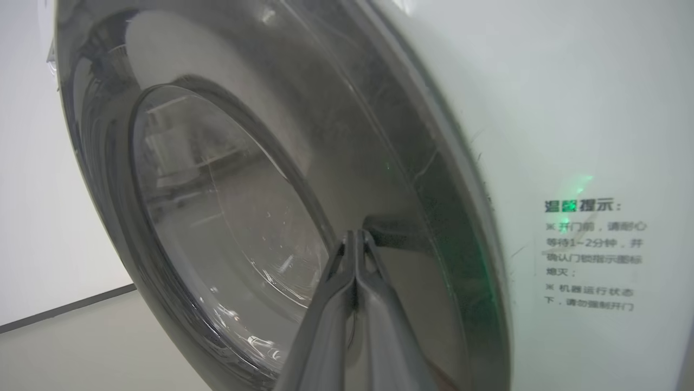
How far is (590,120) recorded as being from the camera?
0.072 meters

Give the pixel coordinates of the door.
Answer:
(412, 180)

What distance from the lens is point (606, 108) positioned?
0.071m

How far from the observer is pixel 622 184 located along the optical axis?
71 millimetres

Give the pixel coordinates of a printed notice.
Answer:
(591,255)

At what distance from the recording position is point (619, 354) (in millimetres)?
118

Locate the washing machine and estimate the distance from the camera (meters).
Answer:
[596, 108], 0.071 meters
